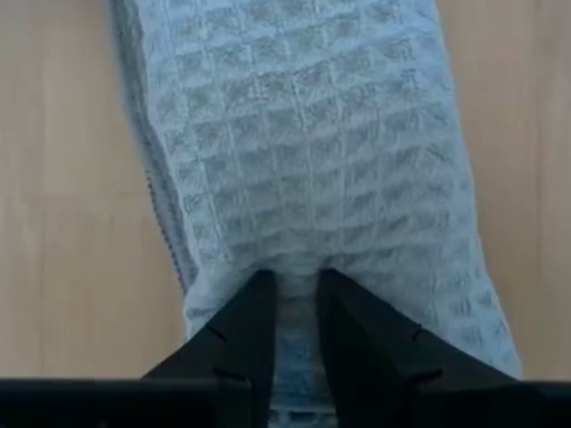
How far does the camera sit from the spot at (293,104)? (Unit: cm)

about 9.7 cm

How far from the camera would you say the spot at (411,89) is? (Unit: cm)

about 9.6 cm

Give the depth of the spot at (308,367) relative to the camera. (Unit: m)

about 0.099 m

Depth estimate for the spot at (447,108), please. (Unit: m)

about 0.096 m

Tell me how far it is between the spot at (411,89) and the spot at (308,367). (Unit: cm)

about 6.4 cm

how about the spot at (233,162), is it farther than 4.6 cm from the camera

yes

